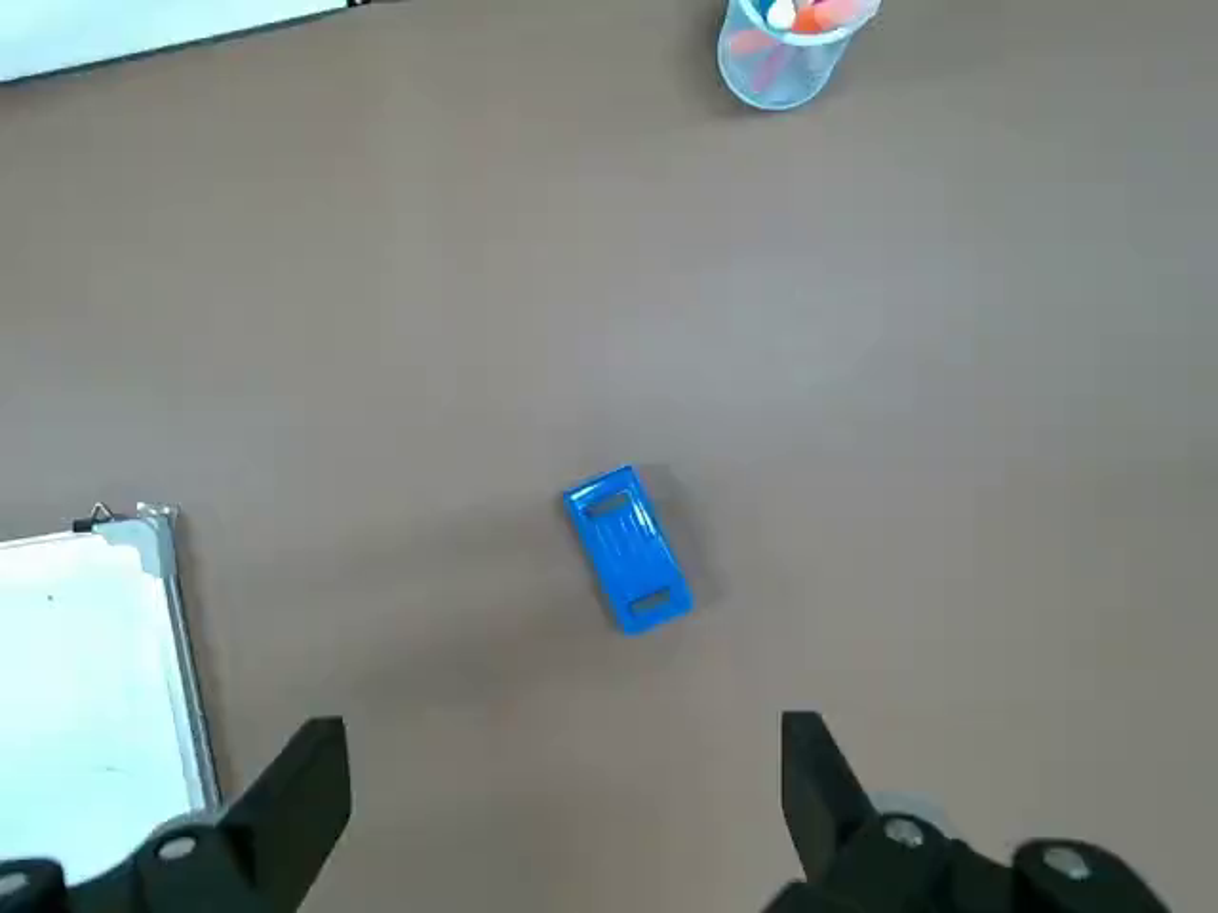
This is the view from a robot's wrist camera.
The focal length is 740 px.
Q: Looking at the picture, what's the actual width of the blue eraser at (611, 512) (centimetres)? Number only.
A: 5.1
